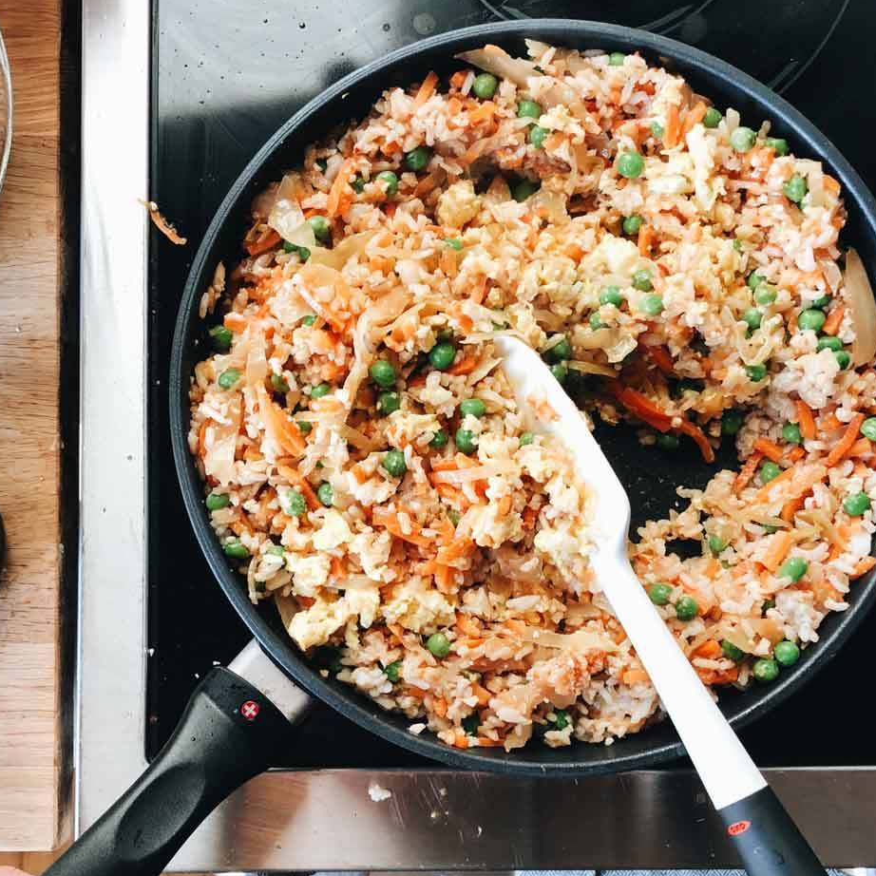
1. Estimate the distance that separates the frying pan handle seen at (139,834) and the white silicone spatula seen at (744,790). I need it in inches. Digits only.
9.0
